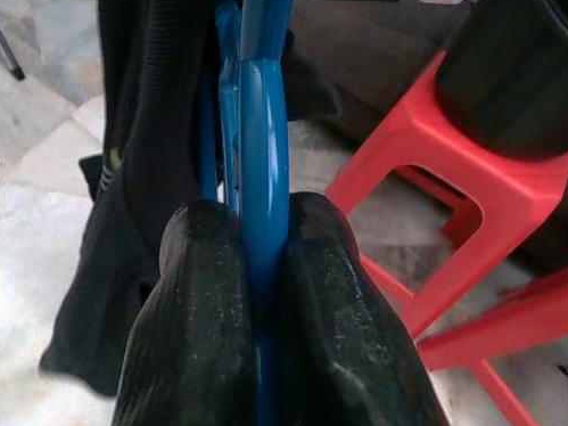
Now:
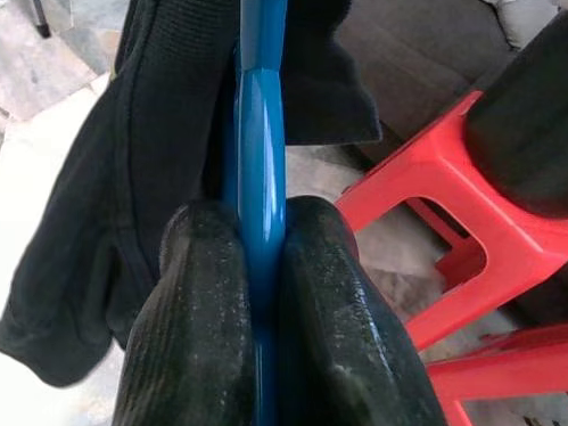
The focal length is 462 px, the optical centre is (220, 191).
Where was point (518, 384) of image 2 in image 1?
[538, 331]
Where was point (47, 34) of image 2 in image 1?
[21, 76]
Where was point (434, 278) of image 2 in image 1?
[441, 244]
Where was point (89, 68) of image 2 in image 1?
[67, 101]
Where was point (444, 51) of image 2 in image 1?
[406, 20]
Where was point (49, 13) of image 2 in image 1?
[20, 55]
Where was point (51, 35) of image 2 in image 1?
[26, 77]
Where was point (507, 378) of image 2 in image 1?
[526, 328]
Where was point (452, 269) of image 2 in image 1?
[457, 231]
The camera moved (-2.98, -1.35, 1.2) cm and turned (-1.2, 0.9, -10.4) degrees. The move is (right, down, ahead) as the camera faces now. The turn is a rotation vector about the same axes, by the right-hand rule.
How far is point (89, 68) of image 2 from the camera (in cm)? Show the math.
Same point in image 1: (67, 101)
Lens distortion: small
With the camera's turn undone = (67, 101) rotated by (1.2, -0.9, 10.4) degrees = (78, 63)
Parallax in x = 78 - 89 = -11 px
Pixels from centre = 78 - 220 = -142 px
Depth = (focal length × move right - pixels from centre × move ahead) / parallax = (462 × (-2.98) - (-142) × 1.2) / (-11) = (-1376.76 - (-170.4)) / (-11) = -1206.36 / (-11) = 109.7 cm
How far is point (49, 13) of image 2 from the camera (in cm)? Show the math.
Same point in image 1: (20, 55)
Lens distortion: small
With the camera's turn undone = (20, 55) rotated by (1.2, -0.9, 10.4) degrees = (39, 8)
Parallax in x = 39 - 49 = -10 px
Pixels from centre = 39 - 220 = -181 px
Depth = (focal length × move right - pixels from centre × move ahead) / parallax = (462 × (-2.98) - (-181) × 1.2) / (-10) = (-1376.76 - (-217.2)) / (-10) = -1159.56 / (-10) = 116.0 cm
